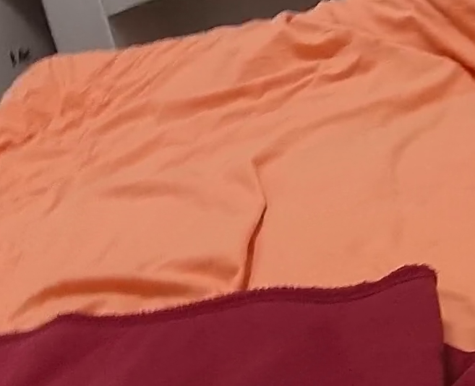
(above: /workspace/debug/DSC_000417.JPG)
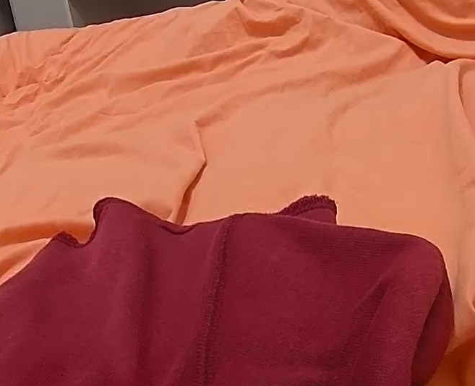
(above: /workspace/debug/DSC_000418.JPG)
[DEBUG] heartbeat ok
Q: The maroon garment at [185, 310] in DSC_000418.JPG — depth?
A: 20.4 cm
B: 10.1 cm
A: A
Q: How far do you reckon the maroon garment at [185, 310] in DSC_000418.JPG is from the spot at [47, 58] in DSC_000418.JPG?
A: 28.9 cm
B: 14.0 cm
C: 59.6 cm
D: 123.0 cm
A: D
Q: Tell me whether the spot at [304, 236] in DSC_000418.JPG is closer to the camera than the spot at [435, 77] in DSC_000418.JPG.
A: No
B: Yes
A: B
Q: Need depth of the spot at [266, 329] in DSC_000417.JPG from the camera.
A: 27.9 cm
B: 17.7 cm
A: A
